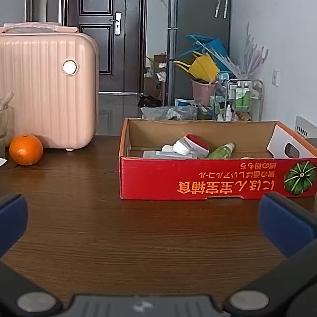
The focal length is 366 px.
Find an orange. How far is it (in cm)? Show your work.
Pixel: (26, 150)
Edges: (26, 134), (26, 166)
Size in pixels = 166 - 134 = 32 px
True size ~ 5.7 cm
Depth = focal length * true size / size in pixels = 366 * 5.7 / 32 = 65.2 cm
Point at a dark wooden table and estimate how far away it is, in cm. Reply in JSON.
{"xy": [147, 235], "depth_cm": 44.9}
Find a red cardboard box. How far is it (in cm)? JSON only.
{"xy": [220, 184], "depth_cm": 53.5}
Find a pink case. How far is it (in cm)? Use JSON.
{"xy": [25, 89], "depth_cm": 68.7}
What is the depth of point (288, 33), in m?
1.877
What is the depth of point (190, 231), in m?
0.457
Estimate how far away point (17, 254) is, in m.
0.387
